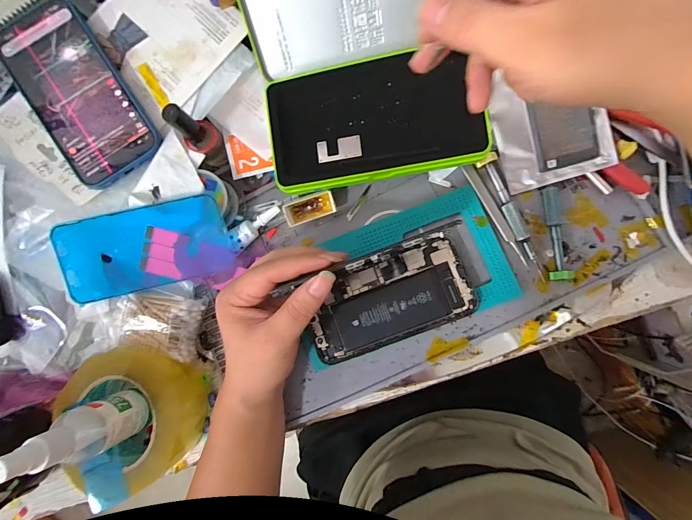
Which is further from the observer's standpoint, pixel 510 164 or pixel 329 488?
pixel 329 488

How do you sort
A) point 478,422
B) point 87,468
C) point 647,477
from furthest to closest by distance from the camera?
1. point 647,477
2. point 478,422
3. point 87,468

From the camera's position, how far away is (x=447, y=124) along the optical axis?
0.924ft

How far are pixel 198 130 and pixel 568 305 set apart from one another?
36.4cm

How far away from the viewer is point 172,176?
0.299 m

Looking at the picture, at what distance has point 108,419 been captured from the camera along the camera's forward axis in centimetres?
25.2

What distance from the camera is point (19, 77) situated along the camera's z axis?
29.3 centimetres

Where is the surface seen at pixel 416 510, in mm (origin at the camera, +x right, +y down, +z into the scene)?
(71, 254, 334)

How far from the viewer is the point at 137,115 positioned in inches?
11.62

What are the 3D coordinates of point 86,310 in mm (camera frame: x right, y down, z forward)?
(-237, 46, 300)

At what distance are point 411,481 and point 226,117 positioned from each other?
0.432 meters

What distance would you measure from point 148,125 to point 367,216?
0.702 ft

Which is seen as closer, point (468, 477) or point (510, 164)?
point (510, 164)

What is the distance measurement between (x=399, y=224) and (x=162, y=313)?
23.3 cm

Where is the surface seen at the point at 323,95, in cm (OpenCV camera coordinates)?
(-2.1, -15.0, 30.0)

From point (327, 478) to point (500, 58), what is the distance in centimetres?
56.3

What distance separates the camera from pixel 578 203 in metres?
0.295

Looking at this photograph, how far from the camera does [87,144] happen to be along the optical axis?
0.293m

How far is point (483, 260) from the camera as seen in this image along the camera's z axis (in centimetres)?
29.9

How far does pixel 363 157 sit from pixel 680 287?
11.66 inches

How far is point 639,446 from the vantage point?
2.325ft

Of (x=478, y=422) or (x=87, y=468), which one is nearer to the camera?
(x=87, y=468)

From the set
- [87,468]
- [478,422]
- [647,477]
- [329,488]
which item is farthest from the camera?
[647,477]
